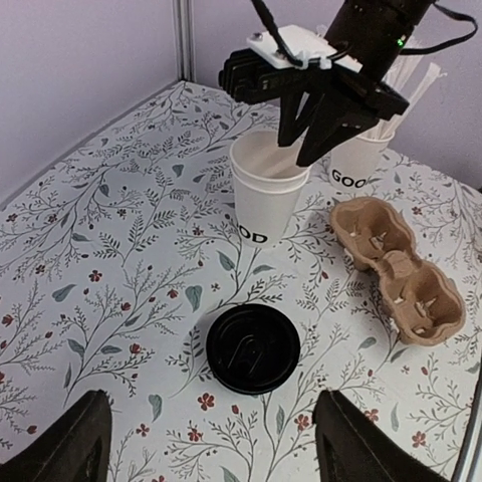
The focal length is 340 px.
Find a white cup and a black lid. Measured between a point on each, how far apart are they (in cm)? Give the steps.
White cup: pixel (269, 181), depth ≈ 32.3 cm
Black lid: pixel (253, 340), depth ≈ 32.8 cm
Gap in the image plane ≈ 15.7 cm
Depth gap = 32.8 - 32.3 = 0.5 cm
Distance = √(gap in the image plane² + depth gap²) = √(15.7² + 0.5²) = 15.7 cm
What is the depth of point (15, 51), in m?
0.408
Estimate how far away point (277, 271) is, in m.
0.406
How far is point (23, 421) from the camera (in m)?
0.284
